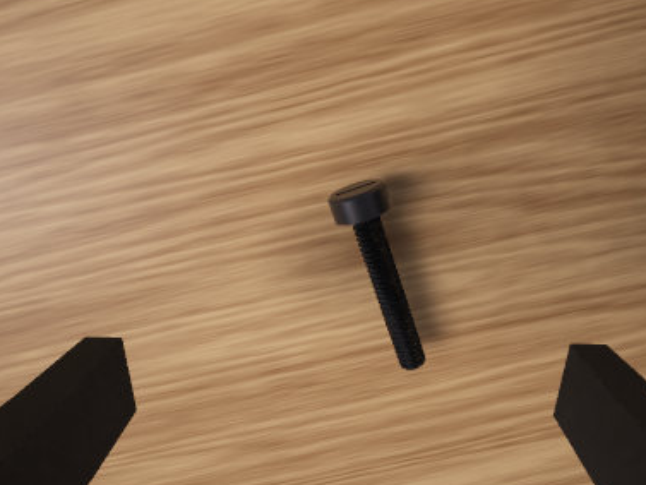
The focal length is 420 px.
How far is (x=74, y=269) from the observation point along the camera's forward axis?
15.3 cm

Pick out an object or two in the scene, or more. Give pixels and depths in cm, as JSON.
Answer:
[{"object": "bolt", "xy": [379, 263], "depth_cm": 13.6}]

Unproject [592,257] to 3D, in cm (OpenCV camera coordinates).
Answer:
(9.8, 0.6, 14.7)

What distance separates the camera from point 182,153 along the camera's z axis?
139 millimetres

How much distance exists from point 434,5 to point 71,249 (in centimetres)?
14.2

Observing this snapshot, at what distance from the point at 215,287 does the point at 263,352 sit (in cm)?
3.1

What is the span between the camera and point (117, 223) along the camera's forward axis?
14.7cm

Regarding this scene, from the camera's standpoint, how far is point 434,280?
0.15 m

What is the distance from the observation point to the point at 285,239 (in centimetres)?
14.8

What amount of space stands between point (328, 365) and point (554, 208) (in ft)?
0.33

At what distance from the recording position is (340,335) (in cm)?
16.0

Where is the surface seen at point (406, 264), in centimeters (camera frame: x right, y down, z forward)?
(3.0, 0.8, 15.0)

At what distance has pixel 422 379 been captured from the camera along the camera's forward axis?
166mm

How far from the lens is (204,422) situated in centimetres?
17.5
